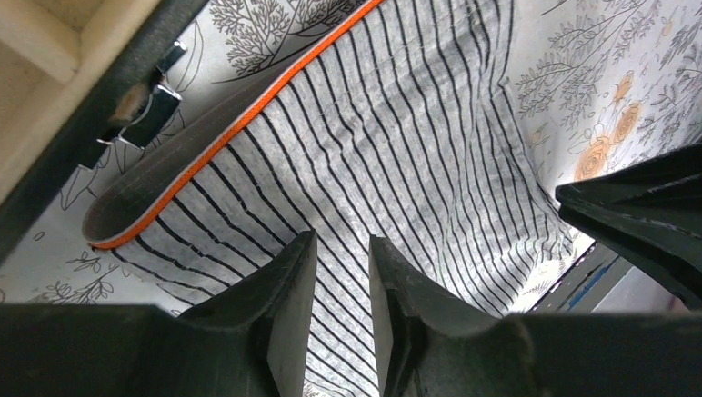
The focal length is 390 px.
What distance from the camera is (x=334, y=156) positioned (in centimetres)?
14.8

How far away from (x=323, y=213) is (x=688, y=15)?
11.80 inches

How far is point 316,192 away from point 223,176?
37mm

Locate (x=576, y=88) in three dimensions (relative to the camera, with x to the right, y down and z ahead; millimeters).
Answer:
(133, -65, 229)

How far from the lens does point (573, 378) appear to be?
0.030 meters

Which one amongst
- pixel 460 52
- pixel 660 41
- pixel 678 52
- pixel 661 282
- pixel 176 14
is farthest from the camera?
pixel 678 52

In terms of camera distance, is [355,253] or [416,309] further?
[355,253]

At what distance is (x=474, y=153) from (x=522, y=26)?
0.062 meters

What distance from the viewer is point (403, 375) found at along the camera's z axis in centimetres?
7.1

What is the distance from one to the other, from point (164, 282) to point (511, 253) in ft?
0.655

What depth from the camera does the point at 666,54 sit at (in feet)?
0.899

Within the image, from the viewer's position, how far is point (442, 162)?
0.593ft

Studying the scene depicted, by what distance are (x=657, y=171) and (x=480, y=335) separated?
0.774 ft

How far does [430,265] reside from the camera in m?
0.210

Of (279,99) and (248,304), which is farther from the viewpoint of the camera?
(279,99)

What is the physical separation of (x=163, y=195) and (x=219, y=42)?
4.8cm

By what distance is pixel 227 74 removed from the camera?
117 millimetres

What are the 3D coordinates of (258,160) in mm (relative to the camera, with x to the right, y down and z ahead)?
(-31, -13, 132)

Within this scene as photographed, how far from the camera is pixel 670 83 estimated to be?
0.299 meters

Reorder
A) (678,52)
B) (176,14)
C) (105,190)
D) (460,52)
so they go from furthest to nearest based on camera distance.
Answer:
(678,52)
(460,52)
(105,190)
(176,14)

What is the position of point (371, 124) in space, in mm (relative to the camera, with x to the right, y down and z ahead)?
(8, -28, 150)

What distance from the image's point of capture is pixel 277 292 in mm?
88

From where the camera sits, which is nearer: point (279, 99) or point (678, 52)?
point (279, 99)
